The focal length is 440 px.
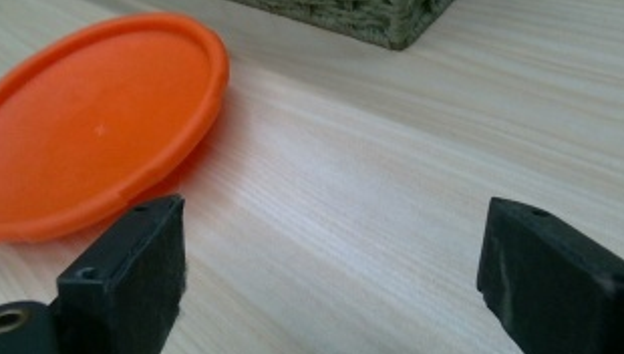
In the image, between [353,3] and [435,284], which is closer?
[435,284]

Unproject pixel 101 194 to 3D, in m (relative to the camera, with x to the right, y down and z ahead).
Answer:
(-0.081, 0.007, 0.164)

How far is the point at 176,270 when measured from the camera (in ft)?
0.294

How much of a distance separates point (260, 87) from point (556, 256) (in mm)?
177

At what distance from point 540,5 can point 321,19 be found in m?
0.112

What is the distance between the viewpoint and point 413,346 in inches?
5.37

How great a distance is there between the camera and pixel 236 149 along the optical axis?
0.202 m

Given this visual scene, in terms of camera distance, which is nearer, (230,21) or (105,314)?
(105,314)

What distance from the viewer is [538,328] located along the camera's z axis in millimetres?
80

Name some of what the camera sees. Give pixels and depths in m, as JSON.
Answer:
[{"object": "orange disc", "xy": [83, 123], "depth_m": 0.223}]

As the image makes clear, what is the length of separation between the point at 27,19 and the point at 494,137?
1.121ft

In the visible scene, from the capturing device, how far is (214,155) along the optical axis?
0.662 feet

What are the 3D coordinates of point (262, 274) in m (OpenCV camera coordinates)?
(-0.018, 0.036, 0.160)

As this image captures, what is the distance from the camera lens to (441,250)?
0.155 m

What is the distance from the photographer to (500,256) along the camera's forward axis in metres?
0.092

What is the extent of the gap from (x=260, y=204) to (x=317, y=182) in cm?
2.5

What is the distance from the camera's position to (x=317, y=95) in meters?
0.216

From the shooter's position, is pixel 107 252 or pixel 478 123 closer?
pixel 107 252
